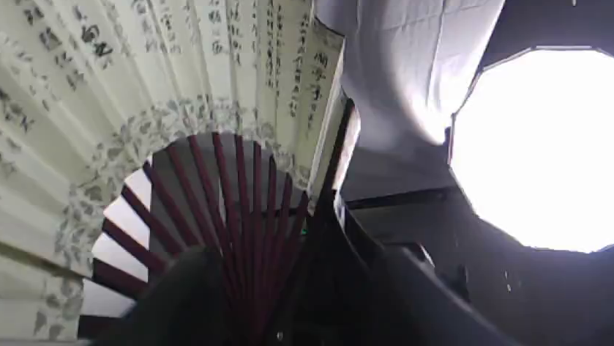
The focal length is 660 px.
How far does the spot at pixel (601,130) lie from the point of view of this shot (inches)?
About 104.2 in.
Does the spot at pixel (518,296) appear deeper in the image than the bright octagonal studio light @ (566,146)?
yes
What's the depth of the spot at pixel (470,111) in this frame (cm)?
It's roughly 281.1 cm from the lens.
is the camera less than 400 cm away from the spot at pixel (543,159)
yes
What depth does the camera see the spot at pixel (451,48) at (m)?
I'd estimate 2.285 m.
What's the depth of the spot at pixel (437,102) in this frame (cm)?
The camera is 262.4 cm from the spot at pixel (437,102).
